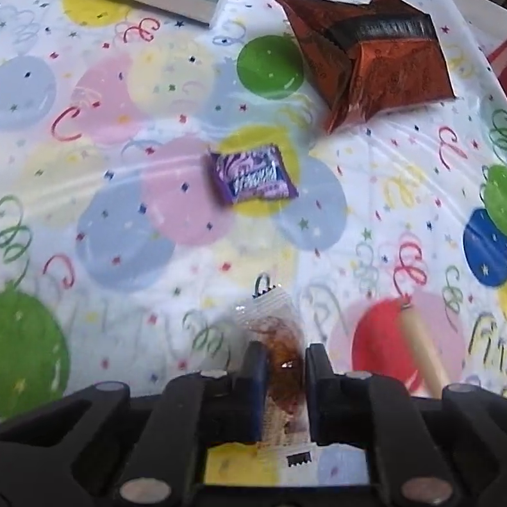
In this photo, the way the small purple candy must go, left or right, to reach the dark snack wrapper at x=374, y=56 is right.
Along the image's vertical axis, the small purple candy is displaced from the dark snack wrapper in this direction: down.
